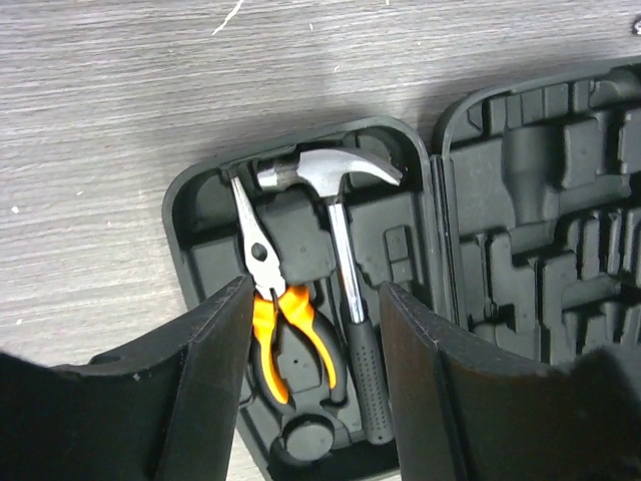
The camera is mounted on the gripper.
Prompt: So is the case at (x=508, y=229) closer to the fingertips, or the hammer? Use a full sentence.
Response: Looking at the case and the hammer, the one closer to the robot's fingers is the hammer.

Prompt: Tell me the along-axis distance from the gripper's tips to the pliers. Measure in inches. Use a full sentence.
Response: The approach-axis offset between the TCP and the pliers is 1.6 inches.

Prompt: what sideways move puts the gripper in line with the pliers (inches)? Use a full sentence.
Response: Seen from the wrist camera, the pliers are offset from the fingertips by 0.9 inches to the left.

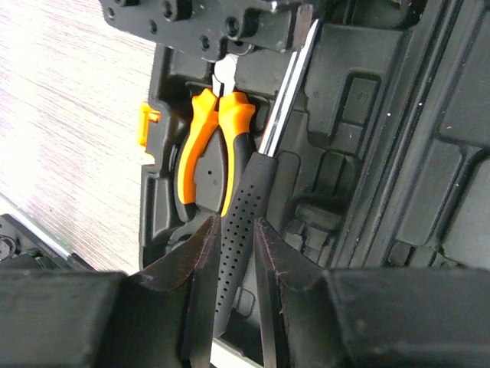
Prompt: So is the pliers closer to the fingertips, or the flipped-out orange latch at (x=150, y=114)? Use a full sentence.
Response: Looking at the pliers and the flipped-out orange latch at (x=150, y=114), the one closer to the robot's fingers is the pliers.

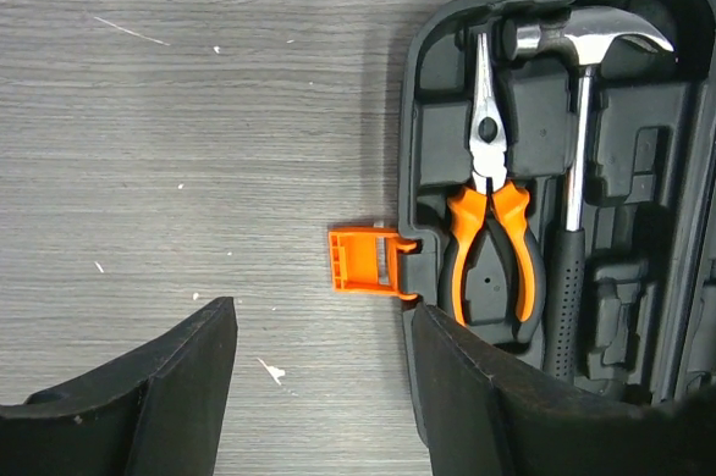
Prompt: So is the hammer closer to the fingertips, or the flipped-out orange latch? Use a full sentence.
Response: Looking at the hammer and the flipped-out orange latch, the one closer to the robot's fingers is the flipped-out orange latch.

